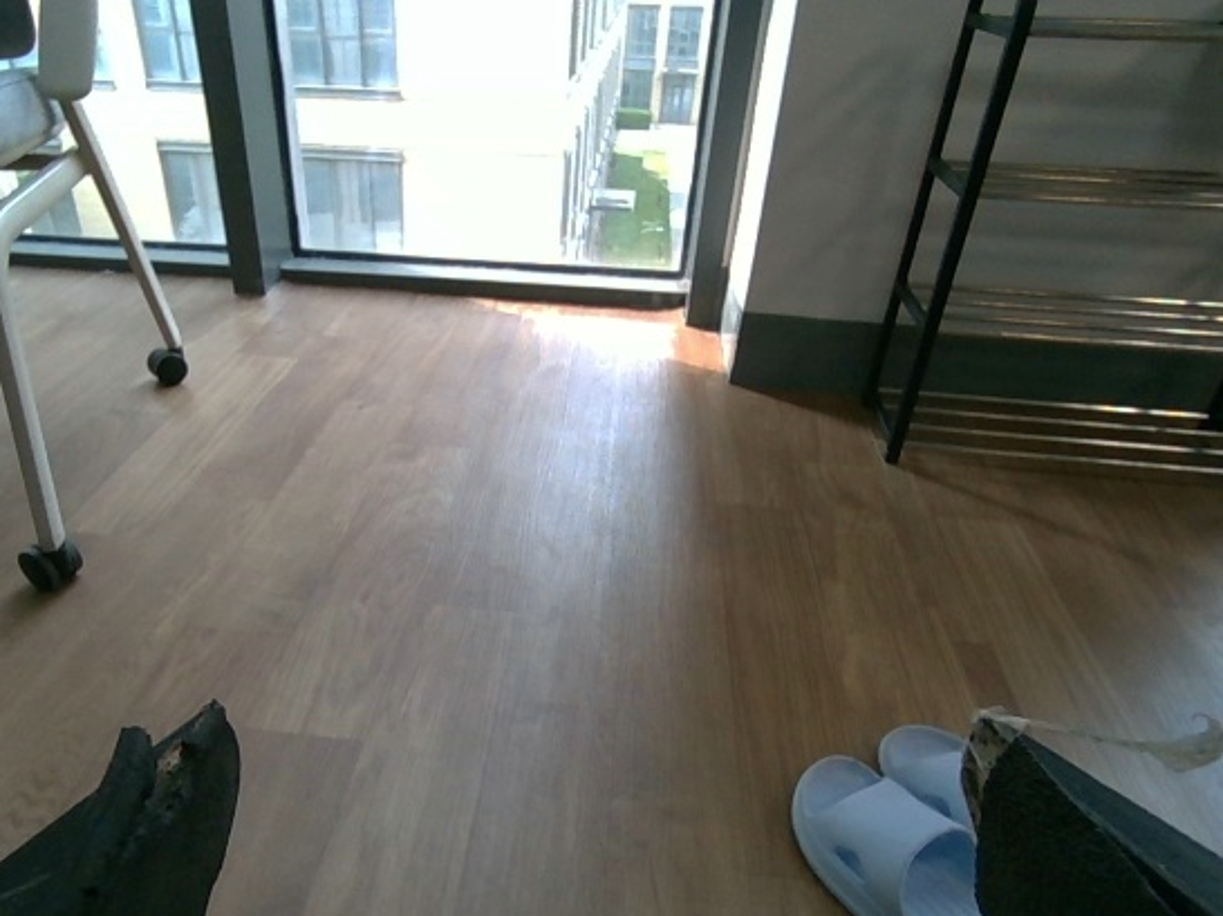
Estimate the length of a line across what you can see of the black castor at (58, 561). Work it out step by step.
True size ≈ 5.6 cm
Edge pixels: (27, 577), (79, 551)
Size in pixels = √((79 − 27)² + (577 − 551)²) = 58 px
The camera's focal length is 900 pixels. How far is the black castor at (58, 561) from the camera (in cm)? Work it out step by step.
Distance = focal length × true size ÷ size in pixels = 900 × 5.6 ÷ 58 = 86.9 cm
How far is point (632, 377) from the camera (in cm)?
140.4
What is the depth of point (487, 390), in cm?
135.4
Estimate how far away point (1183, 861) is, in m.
0.074
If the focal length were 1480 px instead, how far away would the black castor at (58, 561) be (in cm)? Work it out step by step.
Distance = focal length × true size ÷ size in pixels = 1480 × 5.6 ÷ 58 = 142.9 cm
